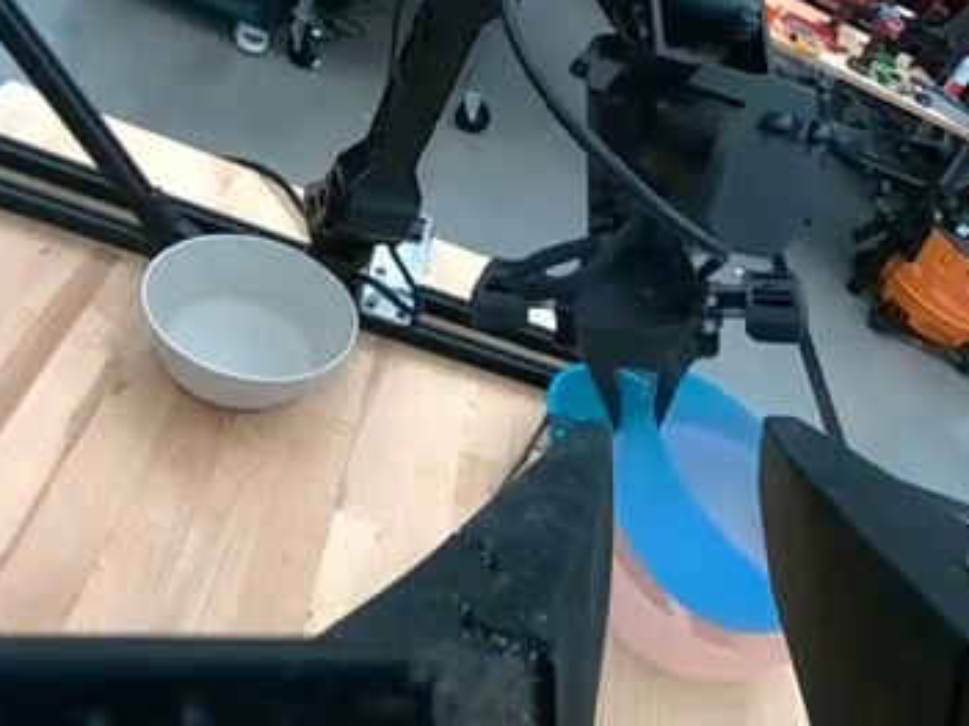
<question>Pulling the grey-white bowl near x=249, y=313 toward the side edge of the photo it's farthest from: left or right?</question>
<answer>right</answer>
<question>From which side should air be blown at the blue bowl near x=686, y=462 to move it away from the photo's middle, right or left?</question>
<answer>left</answer>
